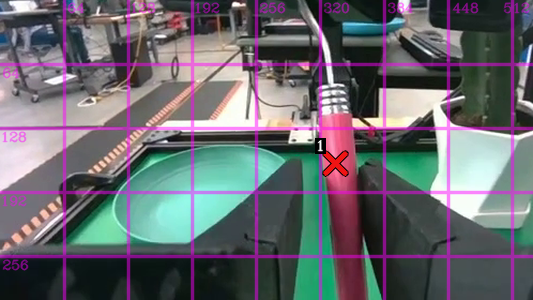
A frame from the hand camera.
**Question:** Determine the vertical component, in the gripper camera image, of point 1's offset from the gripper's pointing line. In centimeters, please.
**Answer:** up: 0.7 centimetres

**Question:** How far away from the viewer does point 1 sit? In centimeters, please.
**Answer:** 10.2 centimetres

